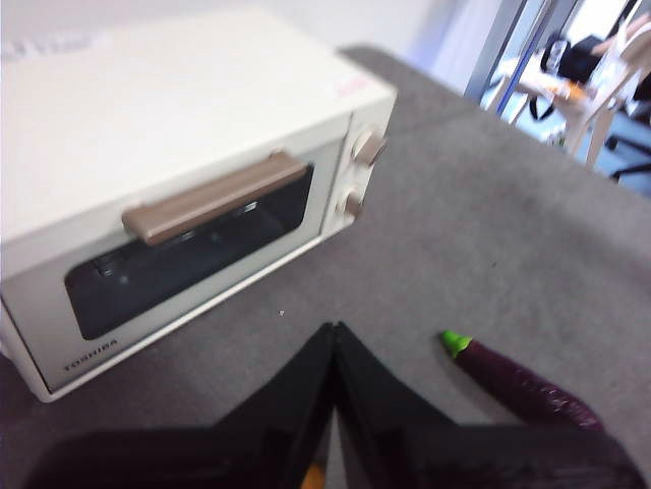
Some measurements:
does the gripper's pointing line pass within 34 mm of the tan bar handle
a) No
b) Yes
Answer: a) No
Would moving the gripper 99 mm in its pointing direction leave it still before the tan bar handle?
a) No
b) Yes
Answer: b) Yes
